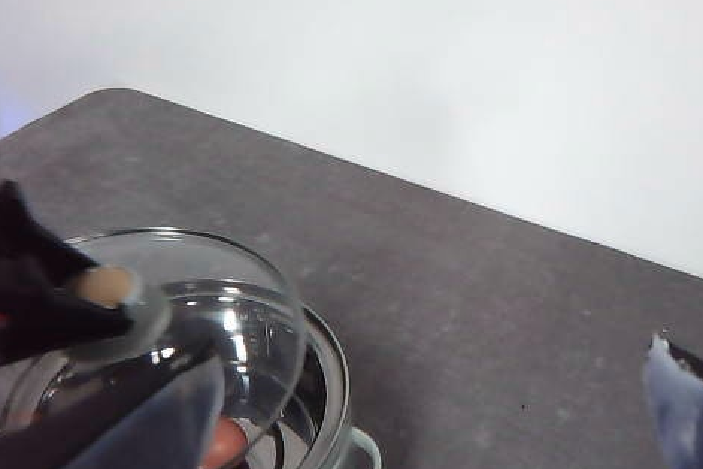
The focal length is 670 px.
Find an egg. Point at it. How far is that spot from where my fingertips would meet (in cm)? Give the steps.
Where the fingertips would meet: at (435, 353), depth ≈ 13.4 cm
Egg: at (230, 441), depth ≈ 48.9 cm
Forward = object depth - fingertip depth = 48.9 - 13.4 = 35.5 cm
Right of the fingertips ≈ -14.8 cm
Down from the fingertips ≈ 13.2 cm
Total distance = √(forward² + right² + down²) = √(35.5² + (-14.8)² + 13.2²) = 40.7 cm
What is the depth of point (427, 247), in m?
0.838
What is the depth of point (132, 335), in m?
0.447
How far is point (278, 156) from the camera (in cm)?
96.0
